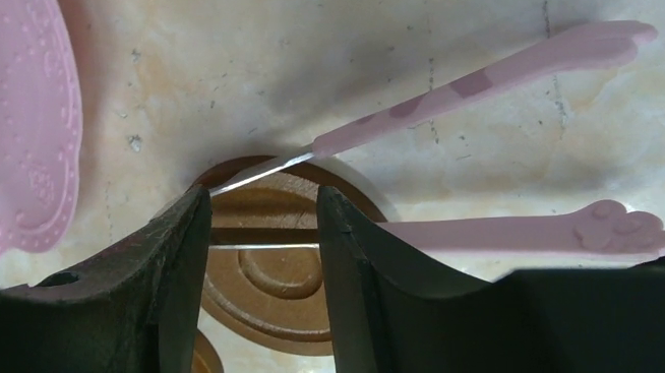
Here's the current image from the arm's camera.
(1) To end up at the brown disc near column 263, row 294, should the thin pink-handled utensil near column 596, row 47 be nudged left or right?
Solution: Left
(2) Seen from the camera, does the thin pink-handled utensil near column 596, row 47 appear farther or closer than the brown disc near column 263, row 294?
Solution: Closer
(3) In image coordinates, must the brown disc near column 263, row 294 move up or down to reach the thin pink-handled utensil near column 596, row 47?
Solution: Up
